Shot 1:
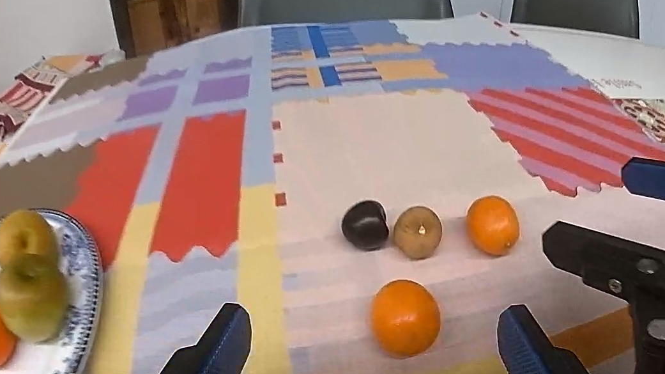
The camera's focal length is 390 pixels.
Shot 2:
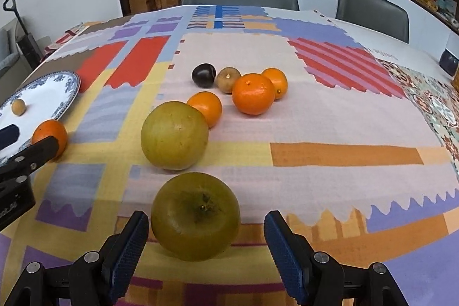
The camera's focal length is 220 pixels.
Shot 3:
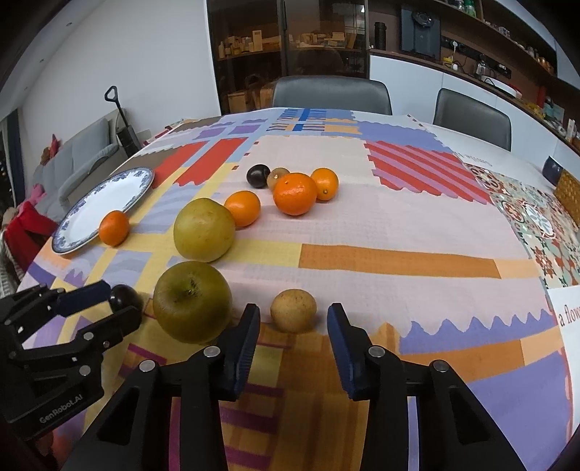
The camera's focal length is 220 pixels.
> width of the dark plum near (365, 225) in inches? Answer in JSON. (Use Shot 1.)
{"value_in": 1.0}
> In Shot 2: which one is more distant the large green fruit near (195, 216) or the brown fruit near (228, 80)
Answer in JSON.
{"value": "brown fruit"}
